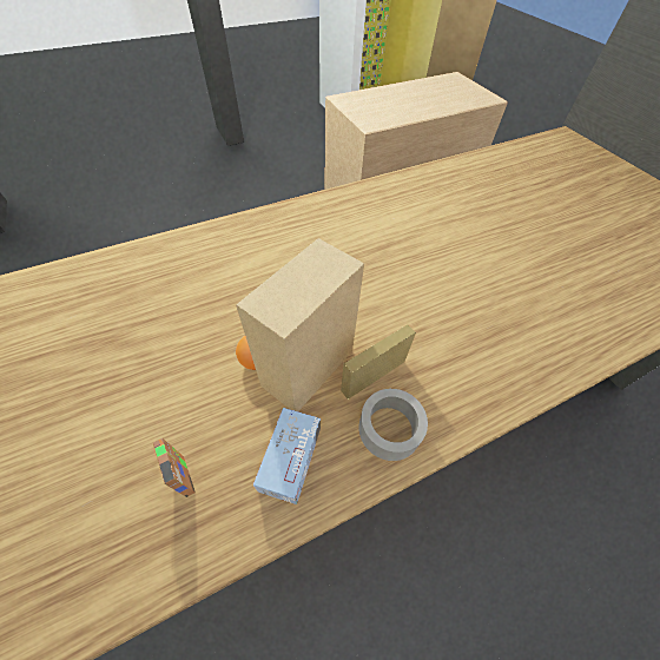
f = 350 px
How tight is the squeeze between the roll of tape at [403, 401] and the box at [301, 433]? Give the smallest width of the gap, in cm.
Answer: around 7 centimetres
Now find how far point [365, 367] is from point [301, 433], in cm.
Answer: around 14 centimetres
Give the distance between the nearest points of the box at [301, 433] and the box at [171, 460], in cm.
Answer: around 9 centimetres
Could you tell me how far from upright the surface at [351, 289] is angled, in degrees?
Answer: around 0 deg
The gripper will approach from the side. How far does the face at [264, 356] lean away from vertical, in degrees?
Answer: around 0 deg
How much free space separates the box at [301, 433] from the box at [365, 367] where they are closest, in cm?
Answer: around 7 centimetres
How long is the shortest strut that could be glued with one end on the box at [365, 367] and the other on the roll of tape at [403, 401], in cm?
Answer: around 3 centimetres
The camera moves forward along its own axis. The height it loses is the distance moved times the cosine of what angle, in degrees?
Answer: around 35 deg
